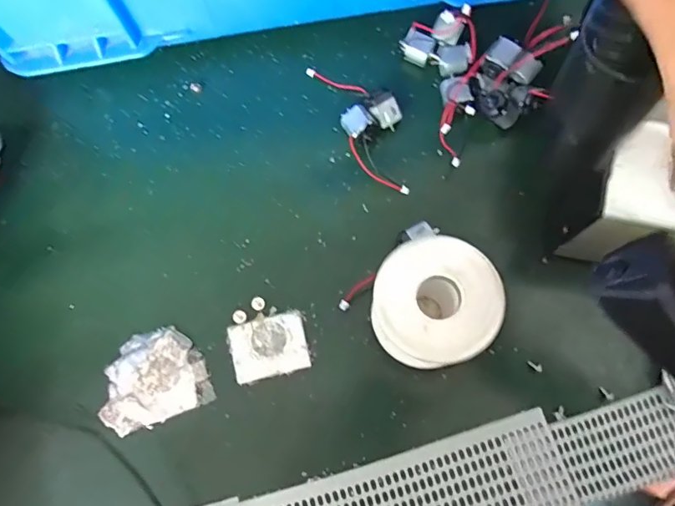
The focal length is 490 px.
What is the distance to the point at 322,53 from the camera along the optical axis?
354 millimetres

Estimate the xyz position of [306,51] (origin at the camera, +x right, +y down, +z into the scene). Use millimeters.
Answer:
(-23, -145, 354)

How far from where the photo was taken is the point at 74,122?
35.4cm

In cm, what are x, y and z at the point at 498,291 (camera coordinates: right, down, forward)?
(8.0, 1.9, 24.5)

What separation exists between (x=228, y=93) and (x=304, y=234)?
12.1cm

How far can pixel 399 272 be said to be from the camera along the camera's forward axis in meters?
0.251

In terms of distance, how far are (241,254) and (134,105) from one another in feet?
0.443

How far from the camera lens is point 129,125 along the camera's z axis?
1.148ft

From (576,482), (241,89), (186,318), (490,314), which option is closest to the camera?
(490,314)

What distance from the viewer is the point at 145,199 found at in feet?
1.110

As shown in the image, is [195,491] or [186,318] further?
[186,318]

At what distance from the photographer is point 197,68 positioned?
1.178 feet

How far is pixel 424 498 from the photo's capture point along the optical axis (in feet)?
0.916

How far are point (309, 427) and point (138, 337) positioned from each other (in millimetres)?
120

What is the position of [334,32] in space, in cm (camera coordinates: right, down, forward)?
(-0.2, -16.1, 35.8)

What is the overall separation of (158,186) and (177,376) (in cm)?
12.9

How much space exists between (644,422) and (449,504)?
0.123 metres

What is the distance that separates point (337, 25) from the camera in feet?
1.177

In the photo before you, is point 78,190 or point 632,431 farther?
point 78,190

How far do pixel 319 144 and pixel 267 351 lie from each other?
0.145m

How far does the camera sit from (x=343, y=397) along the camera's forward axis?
302mm

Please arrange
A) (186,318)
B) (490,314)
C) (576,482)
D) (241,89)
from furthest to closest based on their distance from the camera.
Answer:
(241,89), (186,318), (576,482), (490,314)

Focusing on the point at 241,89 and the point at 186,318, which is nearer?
the point at 186,318
